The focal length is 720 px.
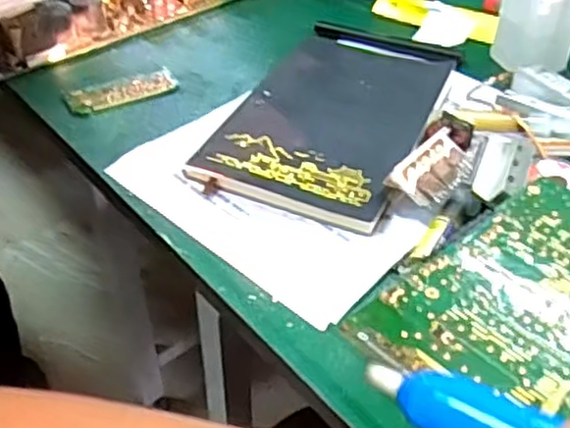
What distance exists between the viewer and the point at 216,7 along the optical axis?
0.726 meters

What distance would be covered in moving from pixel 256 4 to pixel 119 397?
0.730 metres

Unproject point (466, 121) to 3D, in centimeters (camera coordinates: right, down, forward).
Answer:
(13.8, -7.1, 54.2)

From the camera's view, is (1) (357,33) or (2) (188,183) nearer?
(2) (188,183)

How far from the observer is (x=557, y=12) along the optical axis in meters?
0.586

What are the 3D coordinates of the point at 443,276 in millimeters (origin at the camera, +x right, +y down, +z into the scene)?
(89, 35, 401)

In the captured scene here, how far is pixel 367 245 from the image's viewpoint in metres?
0.472

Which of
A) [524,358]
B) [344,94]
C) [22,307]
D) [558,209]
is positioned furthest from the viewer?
[22,307]

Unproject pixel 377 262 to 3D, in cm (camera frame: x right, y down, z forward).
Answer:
(5.9, 3.1, 46.0)

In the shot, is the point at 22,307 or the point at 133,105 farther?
the point at 22,307

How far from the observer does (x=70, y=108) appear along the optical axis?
58.2 cm

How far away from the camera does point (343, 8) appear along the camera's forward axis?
0.721 m

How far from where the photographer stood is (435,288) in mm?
394

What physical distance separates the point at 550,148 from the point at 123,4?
0.427 m

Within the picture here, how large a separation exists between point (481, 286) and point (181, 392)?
880 millimetres

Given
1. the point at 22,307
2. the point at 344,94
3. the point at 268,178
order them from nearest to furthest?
the point at 268,178
the point at 344,94
the point at 22,307

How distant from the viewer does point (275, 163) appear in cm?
51.4

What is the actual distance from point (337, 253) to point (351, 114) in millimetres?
140

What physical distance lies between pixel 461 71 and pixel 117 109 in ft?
0.983

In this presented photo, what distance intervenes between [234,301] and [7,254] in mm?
1203

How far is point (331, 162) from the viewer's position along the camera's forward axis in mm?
520

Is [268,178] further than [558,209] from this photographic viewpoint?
Yes

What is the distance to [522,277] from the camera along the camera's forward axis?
402 mm
